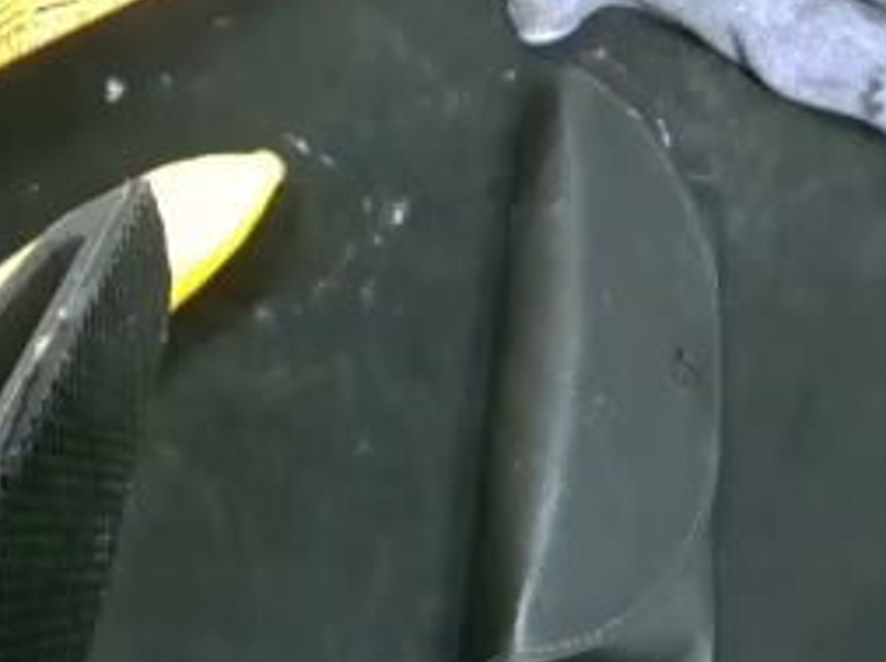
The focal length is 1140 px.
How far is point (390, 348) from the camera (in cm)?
32.2
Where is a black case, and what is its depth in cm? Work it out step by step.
Location: (600, 404)
Opposite edges: (499, 380), (719, 401)
Size in pixels = √((719 − 499)² + (401 − 380)²) = 221 px
Physical size ≈ 6.1 cm
Depth = focal length × physical size ÷ size in pixels = 1140 × 6.1 ÷ 221 = 31.5 cm
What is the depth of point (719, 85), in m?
0.402
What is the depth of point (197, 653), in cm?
27.2
